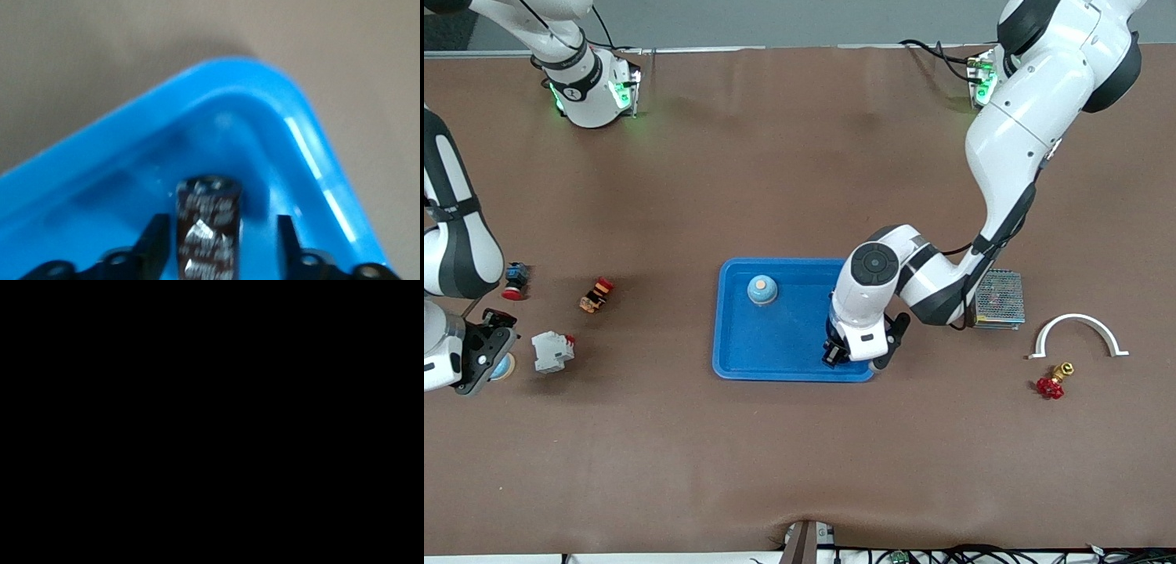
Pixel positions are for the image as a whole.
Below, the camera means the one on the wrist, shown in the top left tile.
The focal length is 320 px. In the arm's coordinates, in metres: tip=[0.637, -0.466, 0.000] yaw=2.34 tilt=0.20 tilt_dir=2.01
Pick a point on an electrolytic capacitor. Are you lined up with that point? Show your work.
Electrolytic capacitor: at (210, 242)
Where the gripper would land: (221, 242)
Error right in the picture ≈ -0.008 m
Error up in the picture ≈ 0.018 m
Picture right, in the arm's axes = (cos(yaw), sin(yaw)) = (cos(2.34), sin(2.34)) = (-0.696, 0.718)
Picture up, in the arm's axes = (-sin(yaw), cos(yaw)) = (-0.718, -0.696)
Move = error right × picture right + error up × picture up = -0.008 × (-0.696, 0.718) + 0.018 × (-0.718, -0.696) = (-0.007, -0.018) m
Goal = tip + move = (0.637, -0.466) + (-0.007, -0.018) = (0.630, -0.484) m
Distance to move = √((-0.007)² + (-0.018)²) = 0.019 m
Lined up (within 0.02 m)? 0.019 < 0.02, so yes
